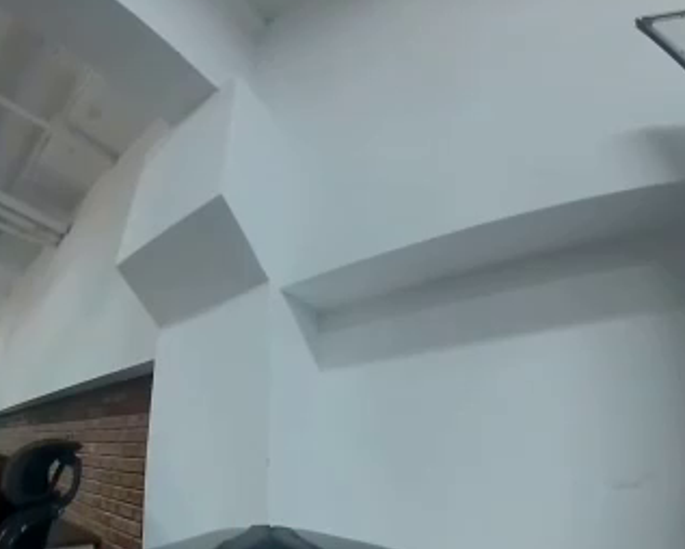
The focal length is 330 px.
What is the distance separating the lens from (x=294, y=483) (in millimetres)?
514

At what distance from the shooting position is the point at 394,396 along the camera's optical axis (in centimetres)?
63.5

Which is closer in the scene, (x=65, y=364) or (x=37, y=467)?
(x=37, y=467)

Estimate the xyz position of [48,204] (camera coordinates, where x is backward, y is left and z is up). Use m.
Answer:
(-2.138, 2.380, 0.756)

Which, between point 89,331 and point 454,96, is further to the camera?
point 89,331

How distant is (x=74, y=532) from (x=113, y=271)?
1189 millimetres

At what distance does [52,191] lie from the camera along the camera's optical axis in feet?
6.777

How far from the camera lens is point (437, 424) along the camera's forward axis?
57.4 centimetres

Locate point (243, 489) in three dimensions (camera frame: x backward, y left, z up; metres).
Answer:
(-0.466, 0.167, -0.372)

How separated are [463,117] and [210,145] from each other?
0.560 m

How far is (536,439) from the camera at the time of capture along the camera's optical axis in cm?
49.2

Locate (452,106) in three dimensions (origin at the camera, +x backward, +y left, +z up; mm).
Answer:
(-714, -243, 369)

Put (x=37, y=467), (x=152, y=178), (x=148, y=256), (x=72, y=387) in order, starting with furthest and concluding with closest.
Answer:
(x=72, y=387) → (x=152, y=178) → (x=148, y=256) → (x=37, y=467)

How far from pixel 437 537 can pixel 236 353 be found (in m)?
0.532

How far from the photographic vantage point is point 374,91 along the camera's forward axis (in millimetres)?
858

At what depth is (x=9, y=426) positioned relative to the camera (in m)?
1.705

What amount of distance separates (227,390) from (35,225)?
2.636m

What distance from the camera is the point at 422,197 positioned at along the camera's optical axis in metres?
0.633

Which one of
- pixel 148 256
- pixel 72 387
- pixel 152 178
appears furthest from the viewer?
pixel 72 387

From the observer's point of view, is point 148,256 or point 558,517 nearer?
point 558,517

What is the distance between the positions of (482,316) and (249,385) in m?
0.478

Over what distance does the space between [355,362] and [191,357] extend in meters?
0.382

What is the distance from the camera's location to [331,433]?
64.8 cm
